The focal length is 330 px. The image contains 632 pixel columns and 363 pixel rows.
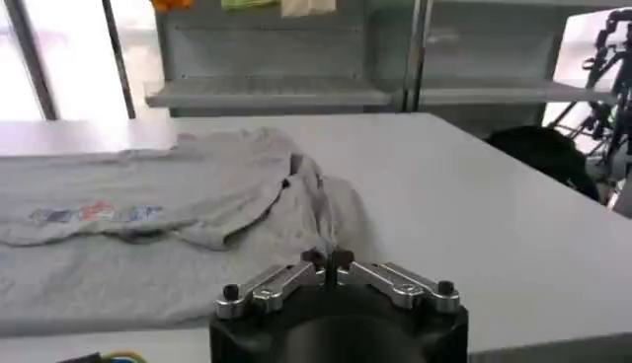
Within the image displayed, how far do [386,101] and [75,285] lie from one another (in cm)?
120.6

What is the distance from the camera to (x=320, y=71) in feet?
5.149

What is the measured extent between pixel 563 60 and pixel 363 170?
1.885m

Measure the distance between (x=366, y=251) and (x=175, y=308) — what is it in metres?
0.159

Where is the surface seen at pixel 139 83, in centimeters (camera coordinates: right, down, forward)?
(-93.2, -54.0, 168.1)

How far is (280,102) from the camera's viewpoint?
121.4cm

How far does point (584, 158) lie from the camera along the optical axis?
1309 mm

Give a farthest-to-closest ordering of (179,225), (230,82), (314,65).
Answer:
(314,65) > (230,82) > (179,225)

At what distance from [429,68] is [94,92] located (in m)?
1.731

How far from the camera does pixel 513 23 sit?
1592mm

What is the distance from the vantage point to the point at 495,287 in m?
0.252

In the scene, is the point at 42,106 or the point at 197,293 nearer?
the point at 197,293

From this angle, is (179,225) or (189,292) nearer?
(189,292)

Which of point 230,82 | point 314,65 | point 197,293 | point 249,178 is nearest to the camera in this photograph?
point 197,293

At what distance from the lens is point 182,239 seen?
0.283 m

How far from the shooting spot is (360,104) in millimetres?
1270

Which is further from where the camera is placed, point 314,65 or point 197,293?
point 314,65

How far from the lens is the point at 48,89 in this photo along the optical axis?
5.492ft

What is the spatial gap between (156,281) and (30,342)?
76mm

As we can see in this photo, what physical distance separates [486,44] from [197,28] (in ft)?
4.526

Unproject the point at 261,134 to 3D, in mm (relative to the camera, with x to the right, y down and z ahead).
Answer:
(-96, -87, 539)

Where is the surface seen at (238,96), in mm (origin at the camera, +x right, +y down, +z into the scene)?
(-298, -336, 1199)

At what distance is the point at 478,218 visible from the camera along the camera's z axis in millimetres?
345
